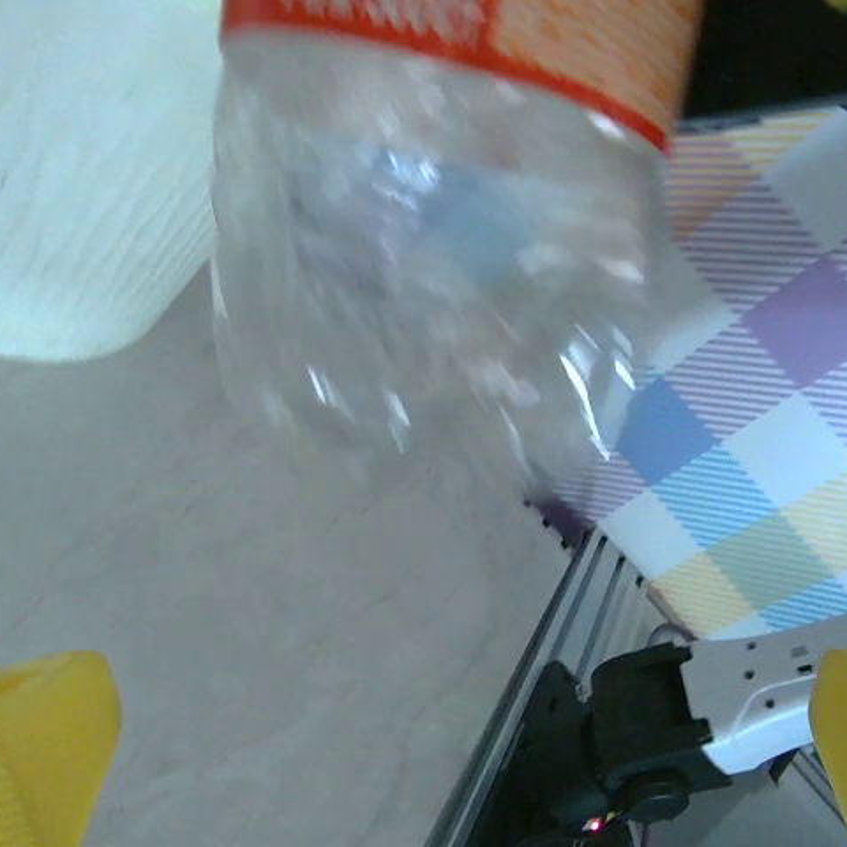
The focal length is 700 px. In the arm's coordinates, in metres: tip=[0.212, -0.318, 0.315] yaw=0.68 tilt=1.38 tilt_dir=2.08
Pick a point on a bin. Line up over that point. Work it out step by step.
Bin: at (44, 177)
Where the gripper would land: below the picture
Gap right in the picture ≈ -0.121 m
Gap up in the picture ≈ 0.255 m
Picture right, in the arm's axes = (cos(yaw), sin(yaw)) = (cos(0.68), sin(0.68)) = (0.778, 0.629)
Picture up, in the arm's axes = (-sin(yaw), cos(yaw)) = (-0.629, 0.778)
Move = gap right * picture right + gap up * picture up = -0.121 * (0.778, 0.629) + 0.255 * (-0.629, 0.778) = (-0.255, 0.122) m
Goal = tip + move = (0.212, -0.318) + (-0.255, 0.122) = (-0.043, -0.196) m
Distance to move = sqrt((-0.255)^2 + 0.122^2) = 0.283 m
Lined up before the move (within 0.02 m)? 0.283 >= 0.02, so no
